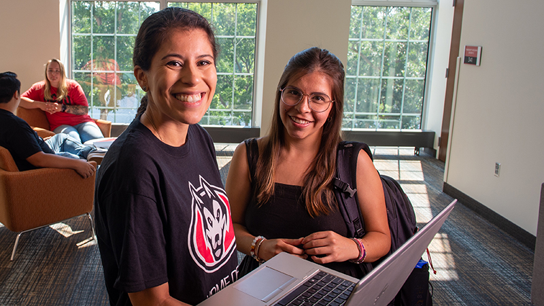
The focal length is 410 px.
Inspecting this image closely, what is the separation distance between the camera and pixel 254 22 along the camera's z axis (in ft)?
23.1

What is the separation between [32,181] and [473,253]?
11.4 feet

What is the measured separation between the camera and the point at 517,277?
3.04 meters

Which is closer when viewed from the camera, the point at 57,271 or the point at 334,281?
the point at 334,281

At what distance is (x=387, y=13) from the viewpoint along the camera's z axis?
7129mm

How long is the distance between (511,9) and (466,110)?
1.17 m

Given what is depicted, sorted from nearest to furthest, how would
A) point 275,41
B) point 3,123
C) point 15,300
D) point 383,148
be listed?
point 15,300
point 3,123
point 275,41
point 383,148

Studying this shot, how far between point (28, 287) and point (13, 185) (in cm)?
71

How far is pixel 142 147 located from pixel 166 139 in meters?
0.12

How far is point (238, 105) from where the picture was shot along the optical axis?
733 centimetres

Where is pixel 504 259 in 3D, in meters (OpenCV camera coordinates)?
(1.89, 0.86, 3.33)

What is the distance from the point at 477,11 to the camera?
178 inches

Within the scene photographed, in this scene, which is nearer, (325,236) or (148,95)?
(148,95)

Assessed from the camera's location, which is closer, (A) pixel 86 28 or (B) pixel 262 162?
(B) pixel 262 162

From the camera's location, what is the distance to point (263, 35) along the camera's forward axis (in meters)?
6.61

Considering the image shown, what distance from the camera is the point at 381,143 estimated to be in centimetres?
719

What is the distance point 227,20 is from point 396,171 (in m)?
3.75

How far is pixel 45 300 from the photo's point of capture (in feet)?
8.38

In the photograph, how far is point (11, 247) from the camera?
325 cm

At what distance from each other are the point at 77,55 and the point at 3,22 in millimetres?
1130

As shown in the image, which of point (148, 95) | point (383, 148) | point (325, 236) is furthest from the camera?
point (383, 148)

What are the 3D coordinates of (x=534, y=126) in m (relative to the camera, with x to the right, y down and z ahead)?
(2.27, -0.23, 3.56)

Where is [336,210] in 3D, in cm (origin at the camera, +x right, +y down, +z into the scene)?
(24, 21, 152)
